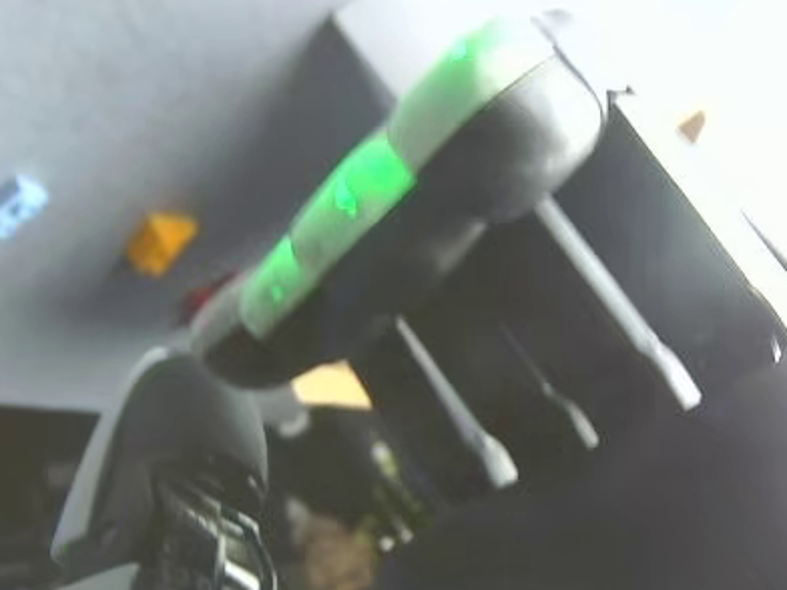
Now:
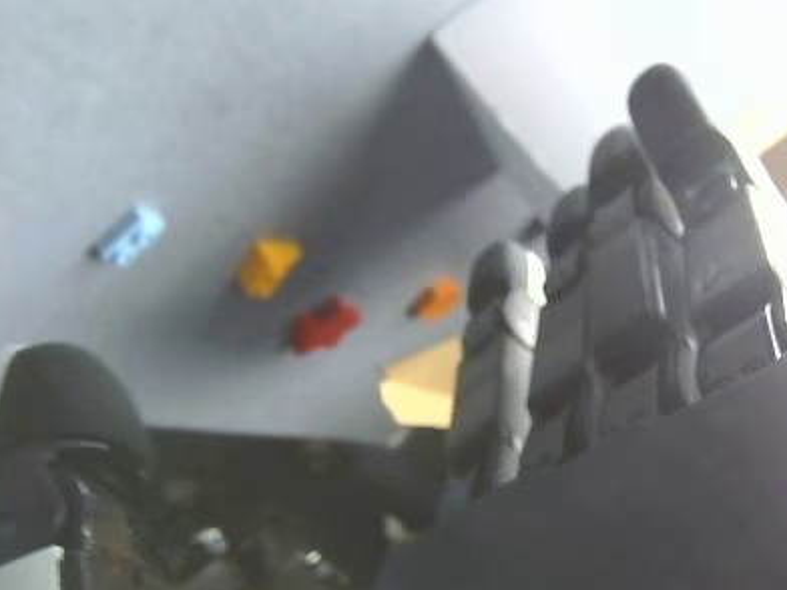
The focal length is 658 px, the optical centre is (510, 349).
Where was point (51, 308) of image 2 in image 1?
out of view
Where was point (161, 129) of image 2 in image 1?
[45, 99]
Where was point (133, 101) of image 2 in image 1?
[15, 69]
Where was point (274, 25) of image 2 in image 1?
out of view
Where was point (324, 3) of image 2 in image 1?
out of view
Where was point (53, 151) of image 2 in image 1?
out of view
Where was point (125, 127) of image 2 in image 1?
[5, 96]
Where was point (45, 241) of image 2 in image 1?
out of view
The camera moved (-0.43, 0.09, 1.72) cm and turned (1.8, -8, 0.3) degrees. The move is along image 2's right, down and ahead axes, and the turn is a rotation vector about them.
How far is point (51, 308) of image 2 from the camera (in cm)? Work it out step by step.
Match in image 1: out of view, so can't triangulate
Depth ~ 36.7 cm
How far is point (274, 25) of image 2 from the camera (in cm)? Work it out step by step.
Match in image 1: out of view, so can't triangulate
Depth ~ 30.5 cm
